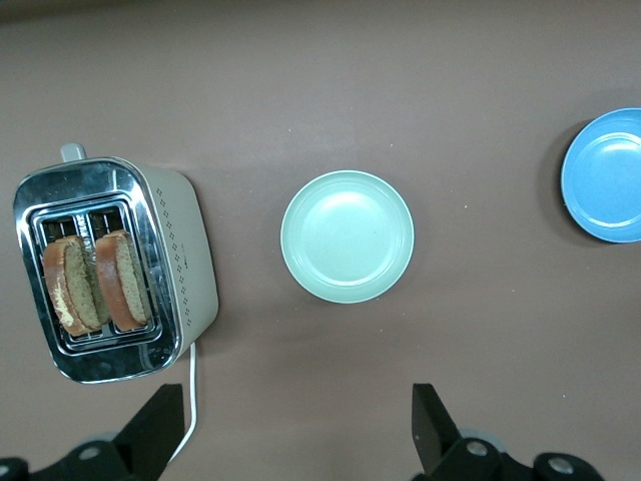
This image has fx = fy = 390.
The gap from the gripper tips to the crusty bread slice at <116, 260> is around 11.7 inches.
The gap from the gripper tips to the pale mint-green plate at <348, 227> is around 17.3 inches.
